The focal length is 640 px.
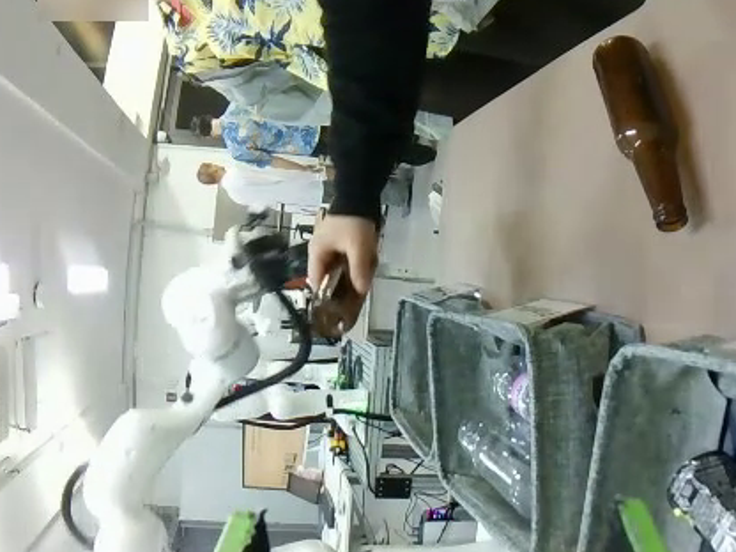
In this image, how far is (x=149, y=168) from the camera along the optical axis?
5.638 meters

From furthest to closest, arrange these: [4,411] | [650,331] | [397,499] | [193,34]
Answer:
[4,411]
[397,499]
[193,34]
[650,331]

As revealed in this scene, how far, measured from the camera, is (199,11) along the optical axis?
117.5 centimetres

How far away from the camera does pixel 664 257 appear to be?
0.493m

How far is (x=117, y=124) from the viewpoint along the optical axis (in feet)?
15.855

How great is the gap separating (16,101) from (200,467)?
3.433m

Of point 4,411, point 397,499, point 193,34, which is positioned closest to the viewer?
point 193,34

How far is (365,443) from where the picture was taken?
98.93 inches

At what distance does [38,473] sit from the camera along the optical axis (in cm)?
336.2

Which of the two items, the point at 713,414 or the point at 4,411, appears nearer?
the point at 713,414

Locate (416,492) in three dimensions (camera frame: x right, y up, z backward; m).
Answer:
(0.185, -0.853, -2.405)

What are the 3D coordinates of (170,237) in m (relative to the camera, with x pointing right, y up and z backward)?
(-1.797, 0.366, -5.619)

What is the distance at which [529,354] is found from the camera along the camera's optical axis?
0.493 metres

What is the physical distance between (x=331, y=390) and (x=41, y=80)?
245.0 cm

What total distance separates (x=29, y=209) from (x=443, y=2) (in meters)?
3.085

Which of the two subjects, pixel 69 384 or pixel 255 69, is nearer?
pixel 255 69

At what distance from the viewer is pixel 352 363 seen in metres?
2.749

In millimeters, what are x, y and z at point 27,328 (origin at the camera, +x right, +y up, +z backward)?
(-1975, -258, -3317)

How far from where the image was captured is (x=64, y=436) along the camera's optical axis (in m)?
3.856

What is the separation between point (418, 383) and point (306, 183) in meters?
3.550

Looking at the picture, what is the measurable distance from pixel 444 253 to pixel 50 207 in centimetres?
327.6

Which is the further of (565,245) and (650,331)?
(565,245)

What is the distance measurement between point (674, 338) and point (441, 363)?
349 millimetres
